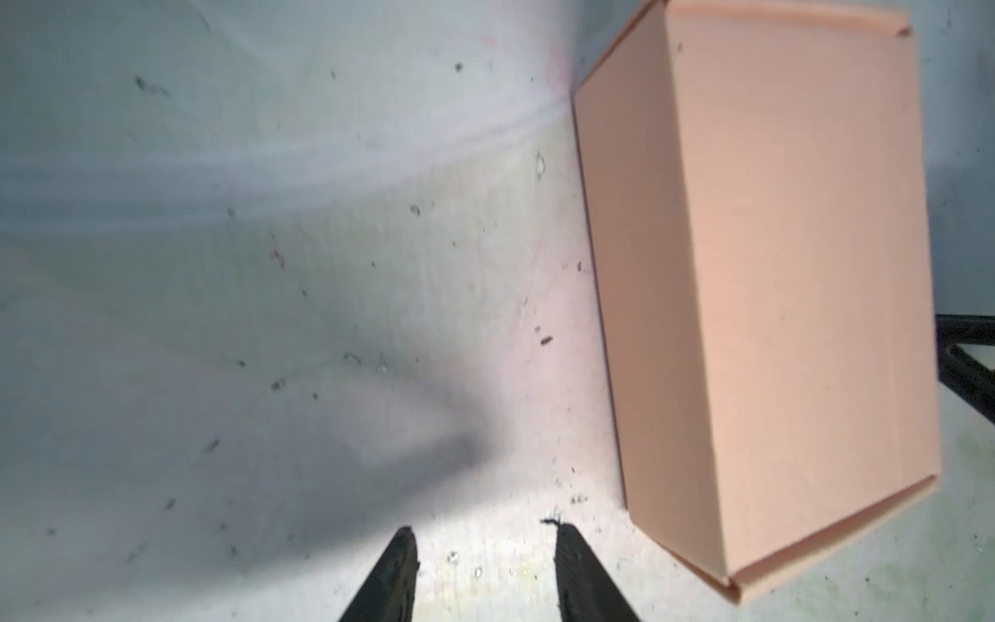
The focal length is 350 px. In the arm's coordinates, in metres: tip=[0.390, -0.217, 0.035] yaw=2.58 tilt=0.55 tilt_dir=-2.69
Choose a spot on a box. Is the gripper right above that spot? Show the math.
Box: at (748, 107)
Where the gripper would land: (457, 500)
Error right in the picture ≈ 0.069 m
Error up in the picture ≈ 0.110 m
Picture right, in the arm's axes = (cos(yaw), sin(yaw)) = (cos(2.58), sin(2.58)) = (-0.846, 0.533)
Picture up, in the arm's axes = (-sin(yaw), cos(yaw)) = (-0.533, -0.846)
Move = error right × picture right + error up × picture up = 0.069 × (-0.846, 0.533) + 0.110 × (-0.533, -0.846) = (-0.117, -0.056) m
Target = tip + move = (0.390, -0.217) + (-0.117, -0.056) = (0.273, -0.273) m
Distance to move = √((-0.117)² + (-0.056)²) = 0.130 m
Lined up (within 0.02 m)? 0.130 ≥ 0.02, so no
